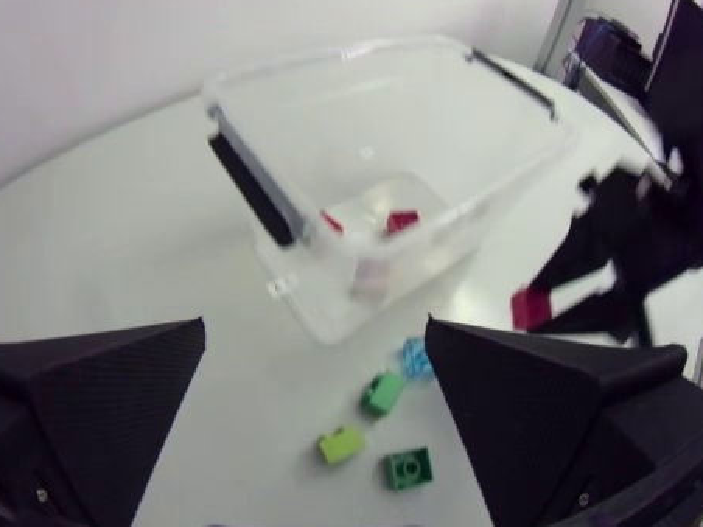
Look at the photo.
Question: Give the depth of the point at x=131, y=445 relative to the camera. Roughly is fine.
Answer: 6 centimetres

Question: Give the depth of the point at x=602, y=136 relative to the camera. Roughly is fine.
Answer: 67 centimetres

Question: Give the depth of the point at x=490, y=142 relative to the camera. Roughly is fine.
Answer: 34 centimetres

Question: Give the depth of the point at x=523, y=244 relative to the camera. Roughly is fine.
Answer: 41 centimetres

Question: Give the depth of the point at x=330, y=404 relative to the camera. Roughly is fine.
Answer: 28 centimetres

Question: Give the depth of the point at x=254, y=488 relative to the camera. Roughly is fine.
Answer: 23 centimetres

